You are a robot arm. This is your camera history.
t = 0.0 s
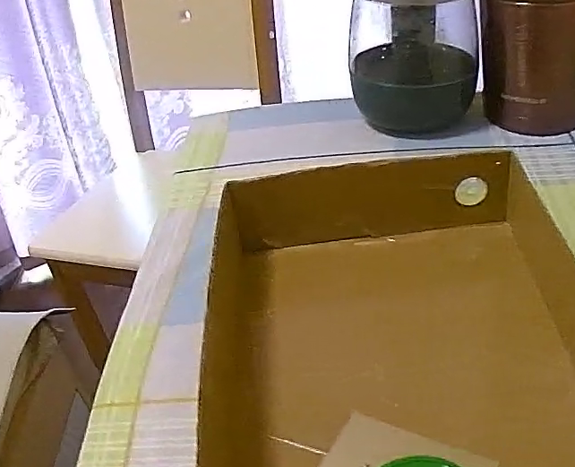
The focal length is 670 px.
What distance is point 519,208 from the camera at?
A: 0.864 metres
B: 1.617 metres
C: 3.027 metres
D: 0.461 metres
D: 0.461 metres
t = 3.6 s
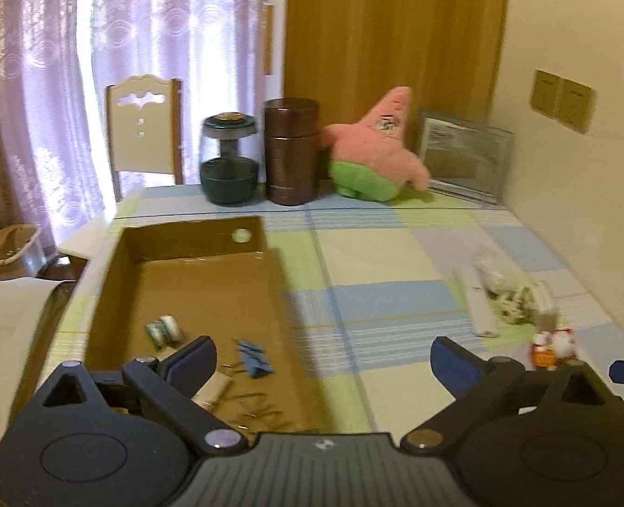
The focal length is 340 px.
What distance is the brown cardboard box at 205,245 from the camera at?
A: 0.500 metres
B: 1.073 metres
A: 0.500 metres
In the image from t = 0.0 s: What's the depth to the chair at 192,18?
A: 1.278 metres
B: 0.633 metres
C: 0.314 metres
A: 1.278 metres
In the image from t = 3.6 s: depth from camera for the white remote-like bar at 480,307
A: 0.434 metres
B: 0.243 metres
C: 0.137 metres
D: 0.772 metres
A: 0.434 metres
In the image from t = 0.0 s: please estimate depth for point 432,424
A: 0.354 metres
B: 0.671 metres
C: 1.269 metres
A: 0.354 metres
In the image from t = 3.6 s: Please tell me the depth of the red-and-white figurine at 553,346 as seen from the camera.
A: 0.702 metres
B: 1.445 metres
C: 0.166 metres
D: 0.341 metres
D: 0.341 metres
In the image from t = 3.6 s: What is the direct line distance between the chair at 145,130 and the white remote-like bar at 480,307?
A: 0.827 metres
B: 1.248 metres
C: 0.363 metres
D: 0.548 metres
B: 1.248 metres
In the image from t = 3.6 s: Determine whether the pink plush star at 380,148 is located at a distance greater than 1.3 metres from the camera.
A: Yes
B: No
B: No
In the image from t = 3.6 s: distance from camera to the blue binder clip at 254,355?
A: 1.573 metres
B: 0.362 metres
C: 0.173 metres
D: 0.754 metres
B: 0.362 metres
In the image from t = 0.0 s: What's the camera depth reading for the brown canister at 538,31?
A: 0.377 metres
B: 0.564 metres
B: 0.564 metres
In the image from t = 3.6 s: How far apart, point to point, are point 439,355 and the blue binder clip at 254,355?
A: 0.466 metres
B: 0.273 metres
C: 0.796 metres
B: 0.273 metres
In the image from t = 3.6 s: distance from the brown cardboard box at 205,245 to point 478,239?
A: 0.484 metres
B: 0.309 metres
A: 0.484 metres
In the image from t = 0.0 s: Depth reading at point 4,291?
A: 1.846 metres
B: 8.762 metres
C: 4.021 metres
A: 1.846 metres
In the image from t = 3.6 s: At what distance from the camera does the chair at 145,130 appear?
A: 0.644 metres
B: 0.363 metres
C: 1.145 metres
C: 1.145 metres
